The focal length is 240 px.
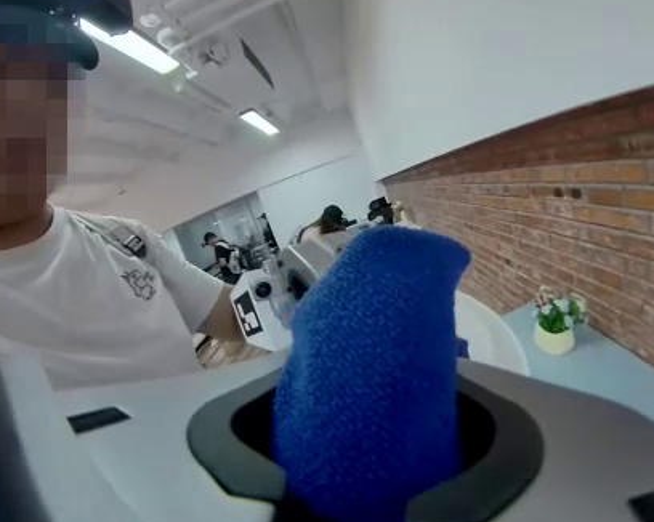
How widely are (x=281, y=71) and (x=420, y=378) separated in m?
3.528

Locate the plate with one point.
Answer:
[499, 333]

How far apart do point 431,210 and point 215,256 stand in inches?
129.22

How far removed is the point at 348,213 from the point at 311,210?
0.754 m

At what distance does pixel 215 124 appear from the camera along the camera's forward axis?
374.8 centimetres

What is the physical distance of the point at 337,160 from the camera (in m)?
4.532

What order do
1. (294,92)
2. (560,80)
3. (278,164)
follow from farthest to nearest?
(278,164), (294,92), (560,80)

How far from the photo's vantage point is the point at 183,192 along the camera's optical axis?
16.207ft

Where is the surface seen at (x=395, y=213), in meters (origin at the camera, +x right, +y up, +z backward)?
(0.850, 0.594, -2.948)

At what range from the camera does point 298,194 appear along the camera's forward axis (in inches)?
191.28

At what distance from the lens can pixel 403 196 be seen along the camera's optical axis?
2999 millimetres

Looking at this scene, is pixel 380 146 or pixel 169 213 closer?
pixel 380 146

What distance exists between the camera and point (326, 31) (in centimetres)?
188.9

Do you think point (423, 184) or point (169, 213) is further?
point (169, 213)

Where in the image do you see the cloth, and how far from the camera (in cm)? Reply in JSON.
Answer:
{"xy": [372, 372], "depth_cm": 6.1}

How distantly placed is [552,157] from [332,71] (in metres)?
3.285

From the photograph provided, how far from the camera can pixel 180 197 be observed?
4975 mm

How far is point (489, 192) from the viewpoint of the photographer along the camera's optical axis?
35.78 inches

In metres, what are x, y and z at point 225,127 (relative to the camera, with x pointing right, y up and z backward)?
(-1.933, 2.358, -4.020)
